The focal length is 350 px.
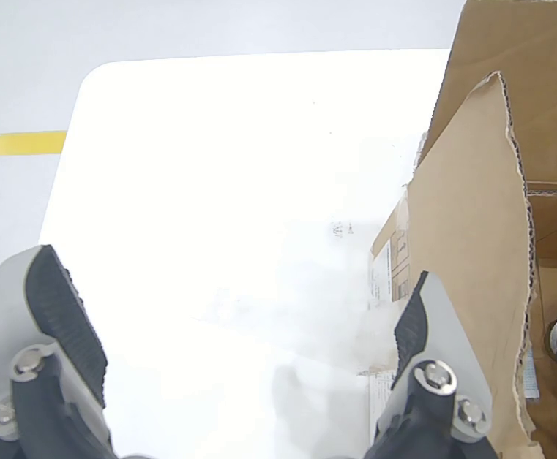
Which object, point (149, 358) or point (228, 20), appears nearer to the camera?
point (149, 358)

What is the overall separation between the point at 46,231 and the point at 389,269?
0.44 metres

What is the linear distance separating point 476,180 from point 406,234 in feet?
0.38

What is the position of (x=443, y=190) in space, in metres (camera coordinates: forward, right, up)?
(0.218, 0.097, 0.023)

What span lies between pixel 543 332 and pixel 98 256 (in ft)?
1.73

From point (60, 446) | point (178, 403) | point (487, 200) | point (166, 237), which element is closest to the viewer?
point (60, 446)

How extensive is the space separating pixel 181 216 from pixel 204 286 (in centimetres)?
10.0

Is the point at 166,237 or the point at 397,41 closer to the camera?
the point at 166,237

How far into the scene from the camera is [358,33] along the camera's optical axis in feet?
4.43

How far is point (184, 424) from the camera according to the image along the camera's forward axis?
0.36 meters

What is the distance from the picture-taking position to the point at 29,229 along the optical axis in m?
1.11

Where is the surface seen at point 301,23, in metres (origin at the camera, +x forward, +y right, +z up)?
(1.379, 0.087, 0.778)

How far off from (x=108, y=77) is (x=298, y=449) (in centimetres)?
58.6

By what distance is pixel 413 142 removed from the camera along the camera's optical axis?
0.48 m

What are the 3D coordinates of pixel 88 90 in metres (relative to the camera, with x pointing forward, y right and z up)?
(0.533, -0.298, 0.220)

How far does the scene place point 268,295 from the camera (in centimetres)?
41.3

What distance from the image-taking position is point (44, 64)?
1.37 m

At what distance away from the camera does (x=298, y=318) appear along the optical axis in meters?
0.40

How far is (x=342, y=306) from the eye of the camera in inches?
16.01

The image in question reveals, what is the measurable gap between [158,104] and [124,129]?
6.3 cm

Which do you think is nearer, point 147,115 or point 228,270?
point 228,270

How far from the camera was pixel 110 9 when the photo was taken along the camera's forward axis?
57.45 inches

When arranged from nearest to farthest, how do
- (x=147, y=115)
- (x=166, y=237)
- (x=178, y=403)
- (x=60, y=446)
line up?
(x=60, y=446), (x=178, y=403), (x=166, y=237), (x=147, y=115)
